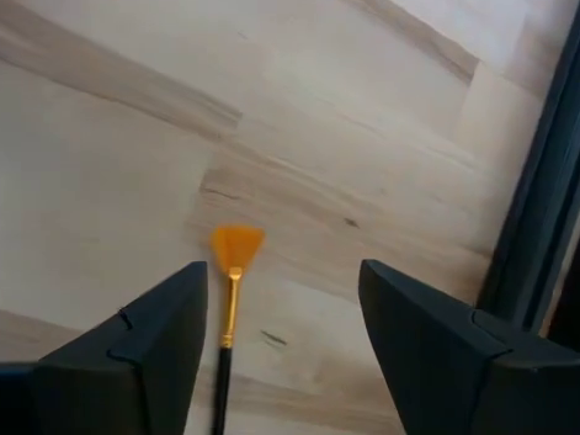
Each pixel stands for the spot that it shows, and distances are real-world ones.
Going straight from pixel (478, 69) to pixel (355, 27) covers 67 mm.
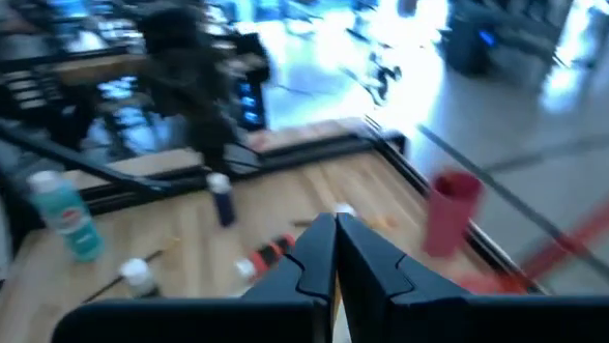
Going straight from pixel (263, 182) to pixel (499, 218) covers 1538 mm.
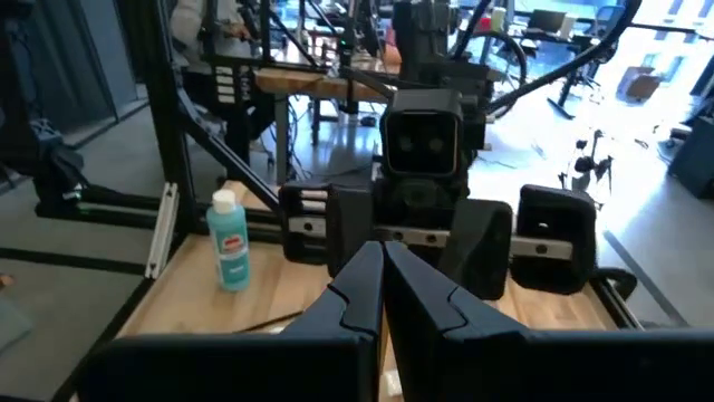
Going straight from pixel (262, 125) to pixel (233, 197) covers 1352 mm.
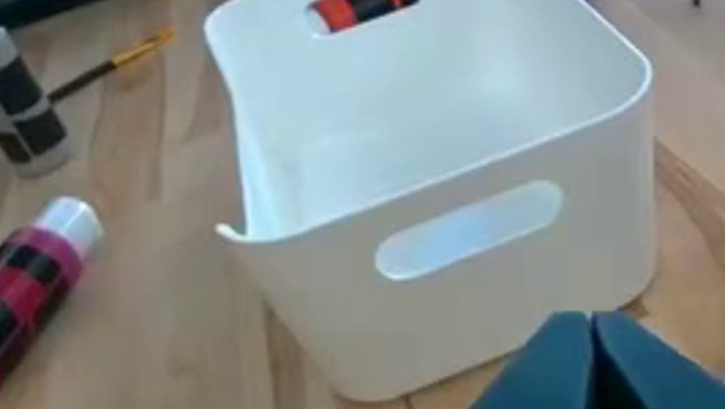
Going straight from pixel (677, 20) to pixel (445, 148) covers 143 mm.
